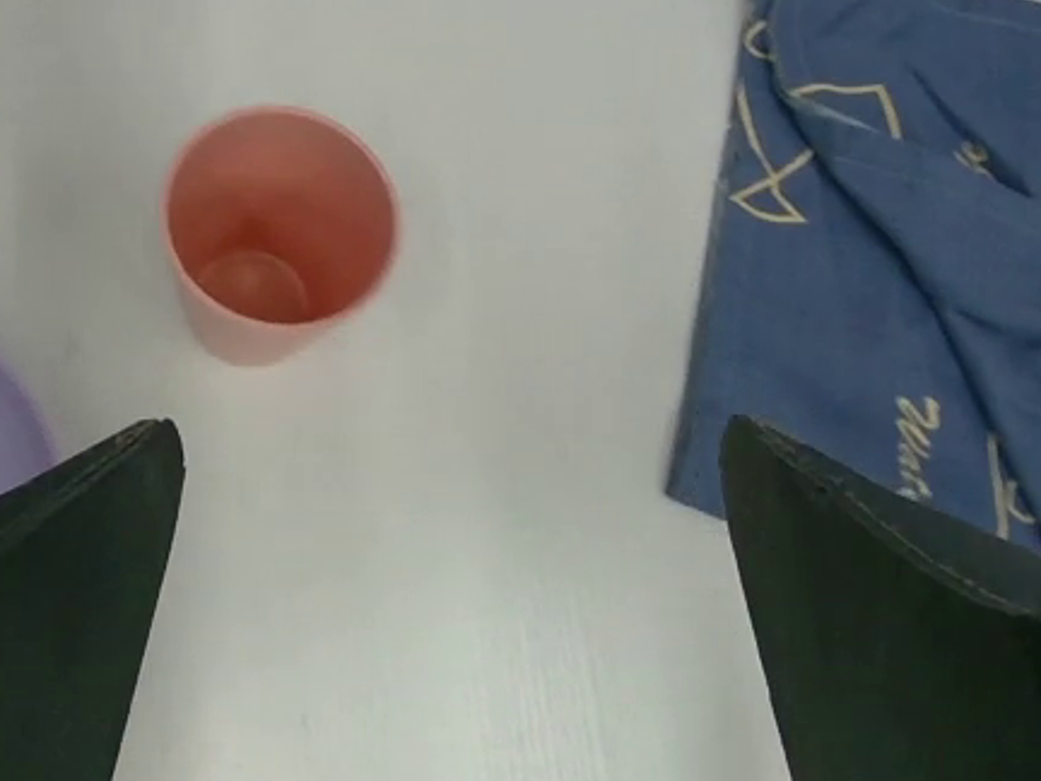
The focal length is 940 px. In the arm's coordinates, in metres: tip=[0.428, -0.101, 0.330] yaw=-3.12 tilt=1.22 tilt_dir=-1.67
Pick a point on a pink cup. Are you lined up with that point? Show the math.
Pink cup: at (280, 203)
Where the gripper would land, going straight down: (254, 569)
Gap right in the image ~ -0.004 m
Gap up in the image ~ 0.155 m
Image right, in the arm's axes = (cos(yaw), sin(yaw)) = (cos(-3.12), sin(-3.12)) = (-1.000, -0.022)
Image up, in the arm's axes = (-sin(yaw), cos(yaw)) = (0.022, -1.000)
Move = gap right * image right + gap up * image up = -0.004 * (-1.000, -0.022) + 0.155 * (0.022, -1.000) = (0.007, -0.155) m
New position = tip + move = (0.428, -0.101) + (0.007, -0.155) = (0.435, -0.256) m
Length of the move = sqrt(0.007**2 + (-0.155)**2) = 0.155 m
Lined up (within 0.02 m)? 0.155 >= 0.02, so no
